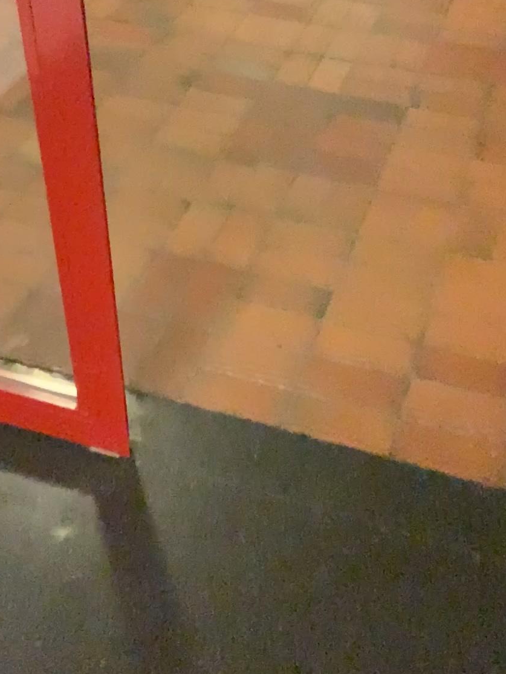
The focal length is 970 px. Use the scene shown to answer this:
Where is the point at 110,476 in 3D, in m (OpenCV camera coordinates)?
(-0.25, 0.24, 1.72)

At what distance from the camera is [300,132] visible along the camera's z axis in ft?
8.30

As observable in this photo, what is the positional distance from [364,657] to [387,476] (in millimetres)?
338

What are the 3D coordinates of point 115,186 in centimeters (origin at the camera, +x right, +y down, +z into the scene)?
(-33, -36, 233)

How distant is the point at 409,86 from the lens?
2.72m

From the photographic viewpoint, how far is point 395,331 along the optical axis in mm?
1981

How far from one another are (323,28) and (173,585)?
6.57 ft

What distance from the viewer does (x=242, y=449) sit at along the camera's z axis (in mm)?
1761

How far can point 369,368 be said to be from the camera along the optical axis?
75.1 inches

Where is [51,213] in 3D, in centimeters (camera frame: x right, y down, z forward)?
(-29, -18, 139)

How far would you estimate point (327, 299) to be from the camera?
2.05 meters

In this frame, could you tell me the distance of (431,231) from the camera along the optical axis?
222 cm

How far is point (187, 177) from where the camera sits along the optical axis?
2.37m

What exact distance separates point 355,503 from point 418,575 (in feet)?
0.54

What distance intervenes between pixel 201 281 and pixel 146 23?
1.29 metres

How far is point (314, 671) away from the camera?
1466mm
